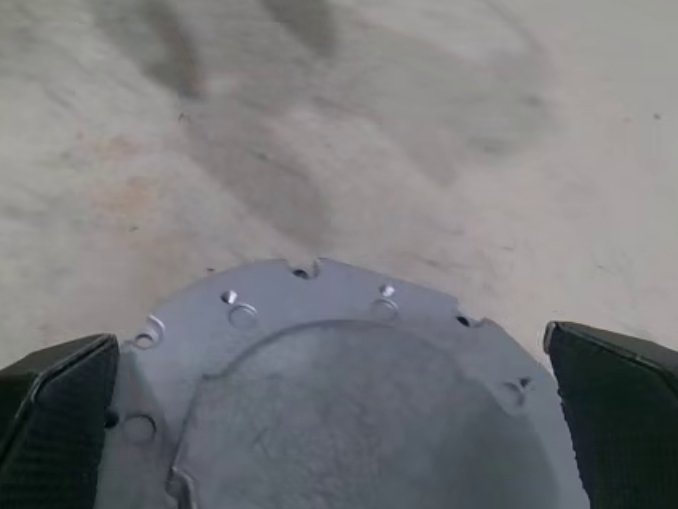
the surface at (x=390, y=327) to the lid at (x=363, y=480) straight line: 2.9 cm
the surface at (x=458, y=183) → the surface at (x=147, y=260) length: 9.3 cm
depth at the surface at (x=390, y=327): 11.3 cm
